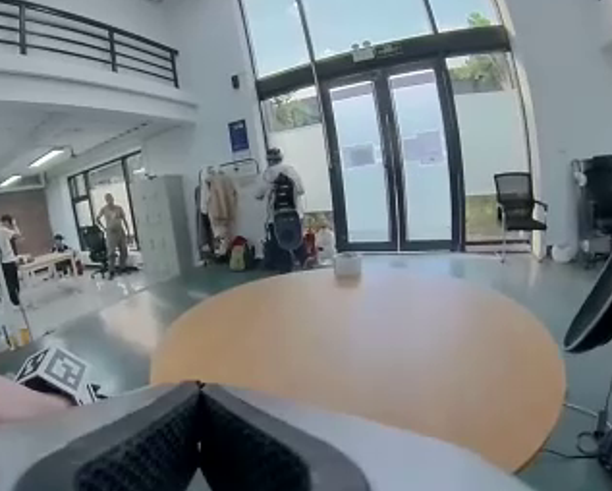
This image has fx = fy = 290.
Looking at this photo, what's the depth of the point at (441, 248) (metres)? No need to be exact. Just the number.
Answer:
4.34
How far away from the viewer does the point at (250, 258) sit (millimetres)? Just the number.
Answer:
4266
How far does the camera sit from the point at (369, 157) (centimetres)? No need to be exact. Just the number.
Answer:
436
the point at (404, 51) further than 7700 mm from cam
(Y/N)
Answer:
N
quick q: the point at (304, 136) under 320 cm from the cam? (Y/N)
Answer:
N
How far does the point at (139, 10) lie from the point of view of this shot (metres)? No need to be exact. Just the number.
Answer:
3.59
